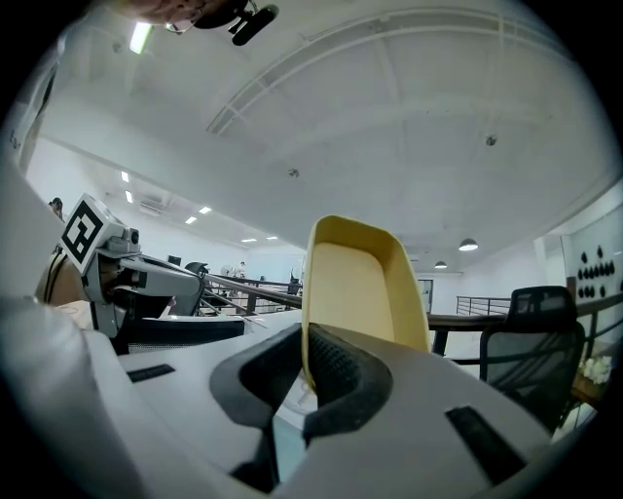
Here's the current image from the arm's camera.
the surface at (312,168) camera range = 2.8m
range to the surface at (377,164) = 2.5m
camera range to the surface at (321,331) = 0.1m
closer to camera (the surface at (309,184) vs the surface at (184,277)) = the surface at (184,277)
